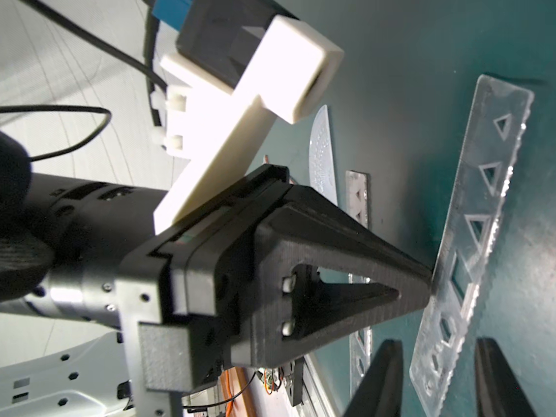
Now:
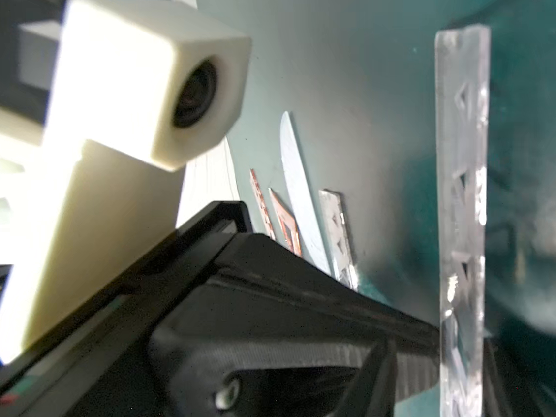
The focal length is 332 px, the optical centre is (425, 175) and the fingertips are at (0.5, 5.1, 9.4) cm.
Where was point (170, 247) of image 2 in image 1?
[245, 186]
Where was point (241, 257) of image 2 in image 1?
[302, 198]
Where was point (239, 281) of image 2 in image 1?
[303, 211]
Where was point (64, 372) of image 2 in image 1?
[208, 237]
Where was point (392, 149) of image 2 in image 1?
[414, 151]
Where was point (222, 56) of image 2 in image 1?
[331, 61]
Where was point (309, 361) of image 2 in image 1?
[348, 268]
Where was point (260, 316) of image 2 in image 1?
[320, 232]
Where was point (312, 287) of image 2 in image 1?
[349, 225]
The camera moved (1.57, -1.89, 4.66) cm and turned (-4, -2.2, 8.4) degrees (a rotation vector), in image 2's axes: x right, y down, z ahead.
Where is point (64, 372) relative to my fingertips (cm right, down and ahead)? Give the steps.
In image 1: (208, 237)
Lens distortion: small
With the camera's turn undone = (208, 237) rotated by (4, 2.2, -8.4) degrees = (238, 241)
Parallax in x = 238 - 64 = 174 px
Pixels from centre = 238 - 425 = -187 px
Depth = (focal length × move right - pixels from centre × move ahead) / parallax = (332 × 1.57 - (-187) × 4.66) / 174 = (521.24 - (-871.42)) / 174 = 1392.66 / 174 = 8.0 cm
Right of the camera ≈ -8.7 cm
Down from the camera ≈ 4.4 cm
From the fingertips = (right, down, depth) - fingertips = (-8.7, 4.4, 8.0) - (0.5, 5.1, 9.4) = (-9.2, -0.7, -1.4) cm
Is that point where the fingertips would close? no
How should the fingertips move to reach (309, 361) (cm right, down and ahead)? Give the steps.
In image 1: (348, 268)
Lens distortion: small
With the camera's turn undone = (348, 268) rotated by (4, 2.2, -8.4) degrees = (375, 252)
Parallax in y = 252 - 361 = -109 px
Pixels from centre = 252 - 175 = 77 px
Depth = (focal length × move down - pixels from centre × move ahead) / parallax = (332 × (-1.89) - 77 × 4.66) / (-109) = (-627.48 - 358.82) / (-109) = -986.3 / (-109) = 9.0 cm
Right of the camera ≈ -3.2 cm
Down from the camera ≈ 4.7 cm
From the fingertips = (right, down, depth) - fingertips = (-3.2, 4.7, 9.0) - (0.5, 5.1, 9.4) = (-3.7, -0.4, -0.4) cm
Is that point where the fingertips would close? maybe
